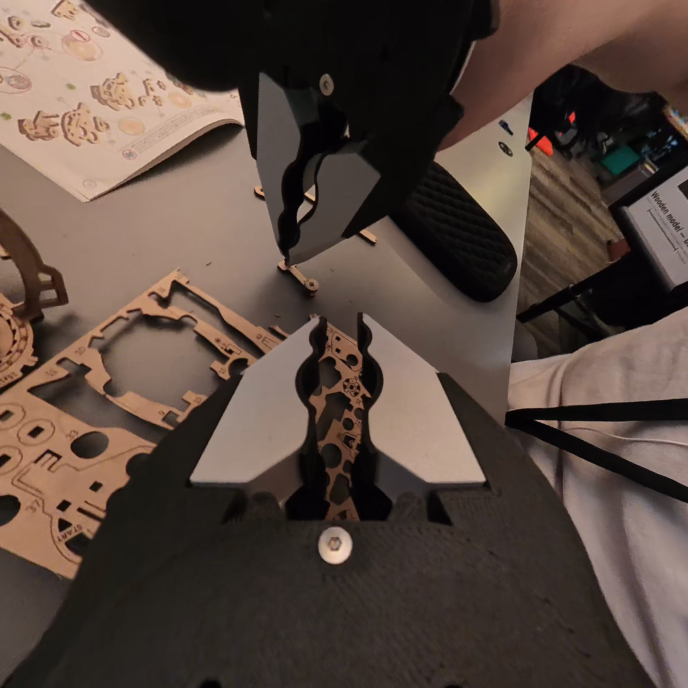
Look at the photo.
Guess how far the point at 472,567 is from the lens.
a) 8.6 cm
b) 4.7 cm
Answer: b
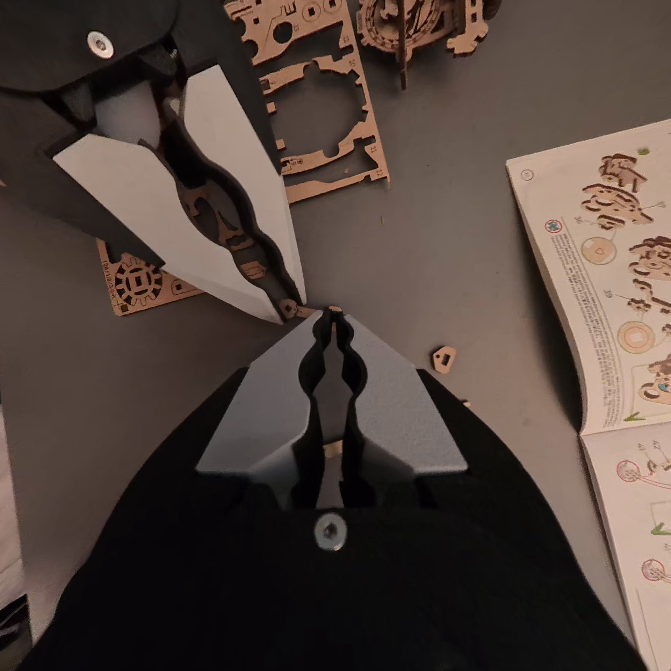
Guess how far the point at 640,110 is from the lens.
a) 3.6 cm
b) 7.4 cm
c) 15.1 cm
Answer: c
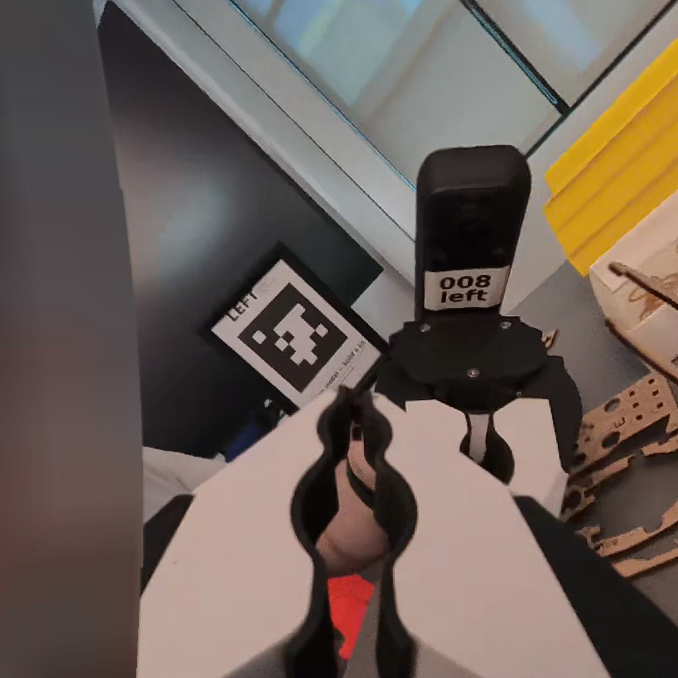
Guess how far the point at 170,558 is from the lens.
a) 4.5 cm
b) 7.8 cm
Answer: b
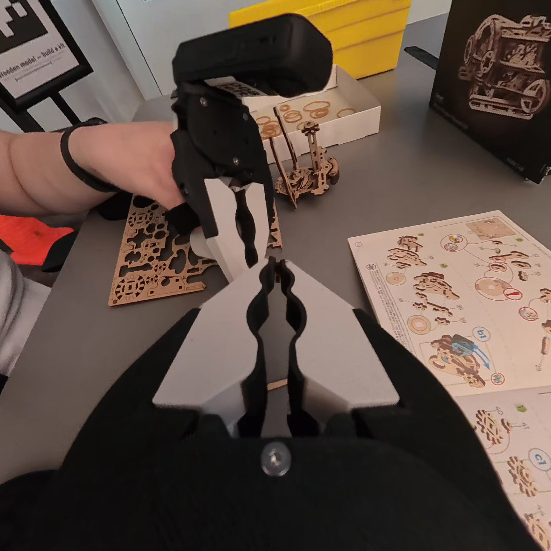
Guess how far the point at 182,178 is from the lens.
a) 17.8 cm
b) 36.5 cm
Answer: a
